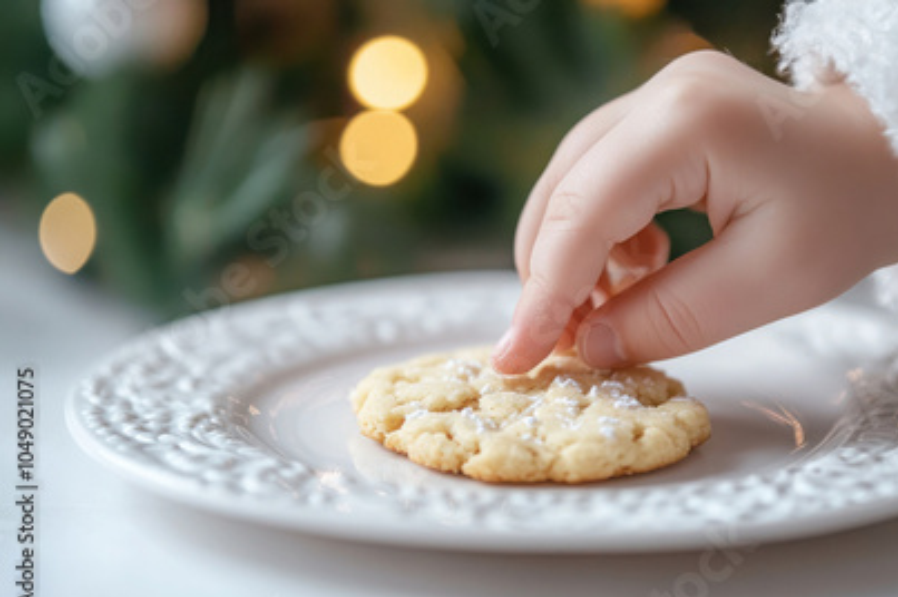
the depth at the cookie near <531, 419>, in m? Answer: About 0.332 m.
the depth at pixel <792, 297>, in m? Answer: About 0.342 m.
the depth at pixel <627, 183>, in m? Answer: About 0.332 m.
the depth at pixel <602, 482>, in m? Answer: About 0.321 m.
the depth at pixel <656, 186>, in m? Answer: About 0.333 m.
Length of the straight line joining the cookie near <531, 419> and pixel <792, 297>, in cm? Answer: Looks like 6.2 cm.
